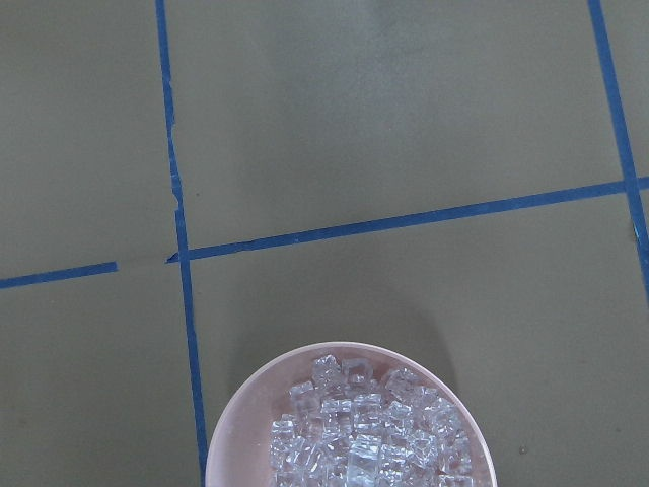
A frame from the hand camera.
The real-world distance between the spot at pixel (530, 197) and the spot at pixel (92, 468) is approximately 48.7 cm.
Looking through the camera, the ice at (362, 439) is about 37.5 cm away.
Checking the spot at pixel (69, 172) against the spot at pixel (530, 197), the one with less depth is the spot at pixel (530, 197).
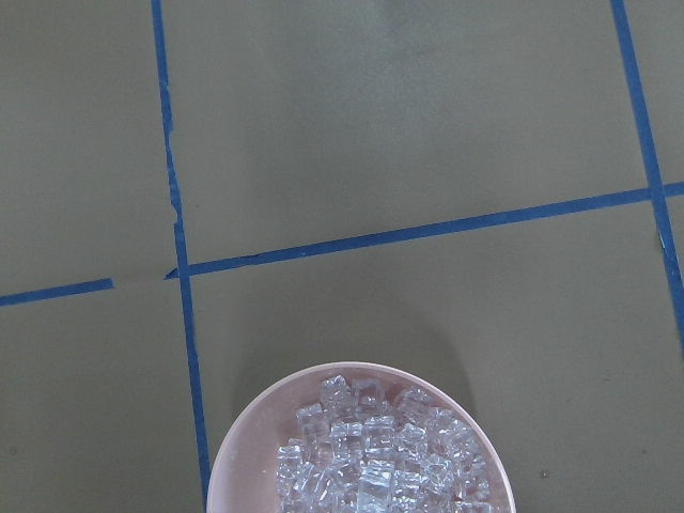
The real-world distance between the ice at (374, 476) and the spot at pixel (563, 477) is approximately 15.6 cm.
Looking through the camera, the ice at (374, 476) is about 35.4 cm away.
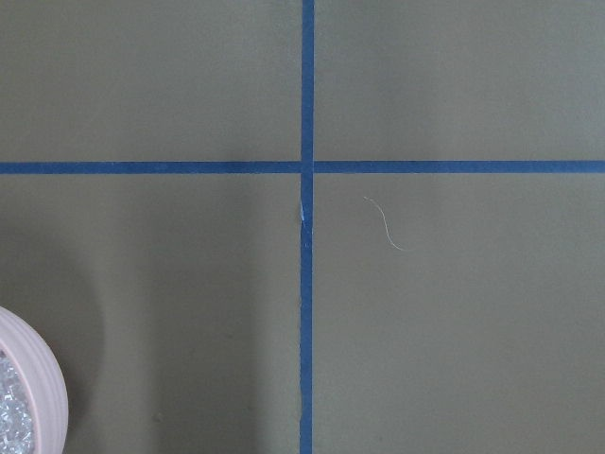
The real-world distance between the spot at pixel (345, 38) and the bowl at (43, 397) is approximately 34.0 cm.
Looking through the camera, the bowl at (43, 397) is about 27.0 cm away.
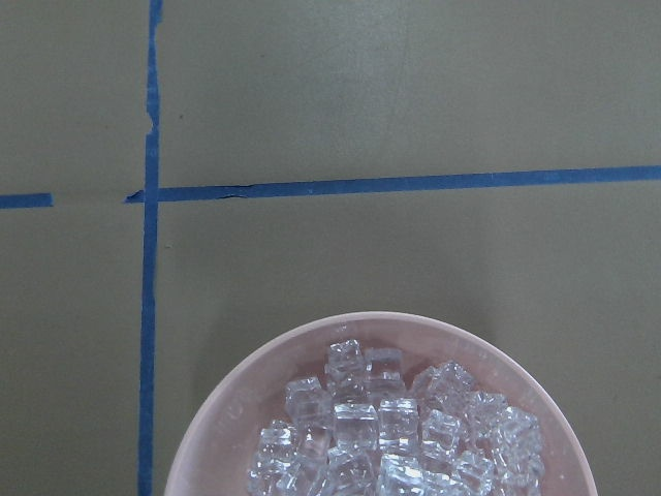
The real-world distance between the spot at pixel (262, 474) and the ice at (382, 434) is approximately 7.3 cm.
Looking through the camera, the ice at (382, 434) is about 28.1 cm away.
